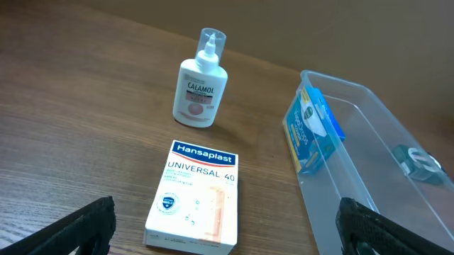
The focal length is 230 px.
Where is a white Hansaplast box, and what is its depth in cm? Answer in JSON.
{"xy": [191, 225], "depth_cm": 20.3}
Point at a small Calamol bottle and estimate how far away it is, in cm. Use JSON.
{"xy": [202, 76], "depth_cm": 28.7}
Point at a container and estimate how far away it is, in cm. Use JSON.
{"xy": [412, 195], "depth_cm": 28.8}
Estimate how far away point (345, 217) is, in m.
0.089
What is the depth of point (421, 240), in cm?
6.0
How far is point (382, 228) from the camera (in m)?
0.068
